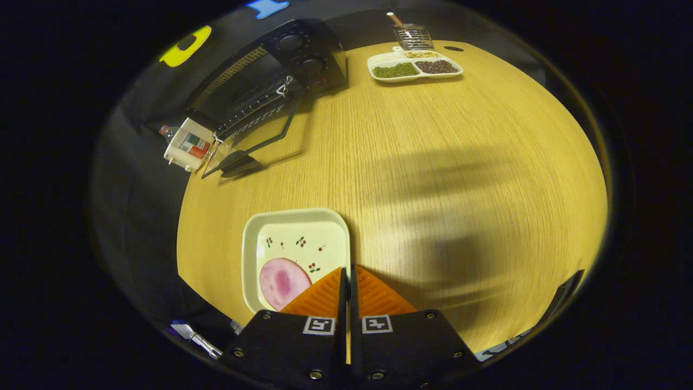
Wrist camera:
Prompt: Report the point-to-point distance between the surface at [283, 203] and the surface at [416, 273]. Report lengths in cm. Digits only.
Response: 17.2

Prompt: How far is the surface at [361, 103] from where the picture was taken, in cm? Digits only.
Response: 21.5

Prompt: what depth is the surface at [321, 237] at
Report lengths in cm. Digits only.
Response: 16.7

Prompt: Along the viewing direction, how far away is the surface at [416, 273], in cm? Digits only.
Response: 12.5

Prompt: Does the surface at [397, 177] or the surface at [484, 215] sit farther from the camera?
Response: surface at [397, 177]

Prompt: Next, the distance between the surface at [397, 177] and the surface at [321, 237]. Report lengths in cm. Digits only.
Response: 9.8

